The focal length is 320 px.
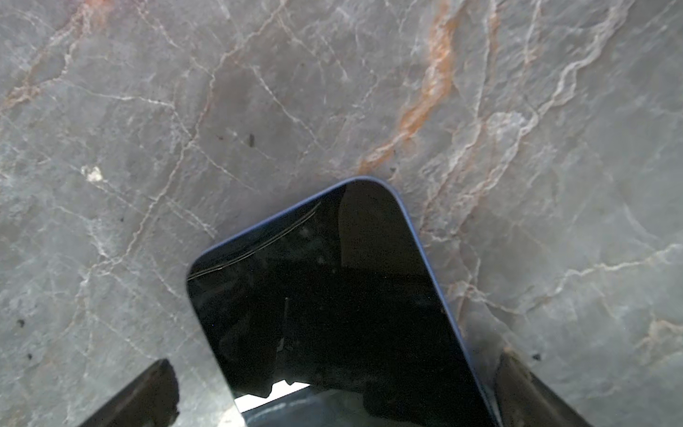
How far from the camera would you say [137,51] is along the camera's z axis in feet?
0.331

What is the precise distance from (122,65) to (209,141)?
39 mm

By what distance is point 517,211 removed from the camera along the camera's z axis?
0.095 m

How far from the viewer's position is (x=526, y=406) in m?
0.081

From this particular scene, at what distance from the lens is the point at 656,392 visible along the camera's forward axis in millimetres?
97

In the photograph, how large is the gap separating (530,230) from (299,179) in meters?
0.070

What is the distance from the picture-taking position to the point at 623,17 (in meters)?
0.086

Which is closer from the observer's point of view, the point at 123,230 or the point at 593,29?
the point at 593,29

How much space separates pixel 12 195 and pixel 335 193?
0.118 metres

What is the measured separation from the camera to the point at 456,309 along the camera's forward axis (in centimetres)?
10.0

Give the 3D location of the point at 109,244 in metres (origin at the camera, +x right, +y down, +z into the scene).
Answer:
(-0.082, 0.010, 0.110)

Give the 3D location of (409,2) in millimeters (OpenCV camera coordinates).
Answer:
(20, -58, 91)

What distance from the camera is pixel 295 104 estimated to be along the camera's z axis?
0.321 ft

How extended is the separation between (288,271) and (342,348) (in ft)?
0.093

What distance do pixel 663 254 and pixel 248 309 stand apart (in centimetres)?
12.3

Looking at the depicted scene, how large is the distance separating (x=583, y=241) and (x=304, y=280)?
3.24 inches

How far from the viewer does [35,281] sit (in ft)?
0.377

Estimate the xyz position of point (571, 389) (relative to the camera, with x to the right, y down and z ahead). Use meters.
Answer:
(0.068, 0.049, 0.100)

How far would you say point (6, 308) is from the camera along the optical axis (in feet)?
0.386

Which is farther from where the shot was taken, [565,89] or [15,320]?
[15,320]

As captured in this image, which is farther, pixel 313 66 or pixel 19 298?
pixel 19 298
